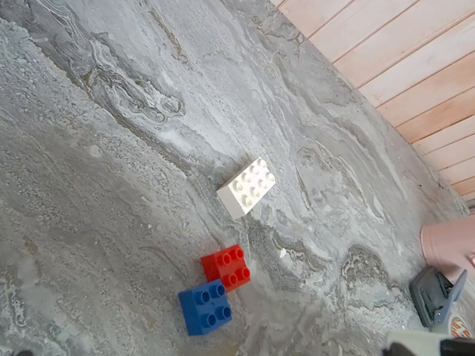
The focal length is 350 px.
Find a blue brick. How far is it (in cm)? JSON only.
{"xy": [207, 310], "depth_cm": 26.3}
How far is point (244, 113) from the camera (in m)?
0.403
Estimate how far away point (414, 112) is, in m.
0.660
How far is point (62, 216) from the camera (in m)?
0.240
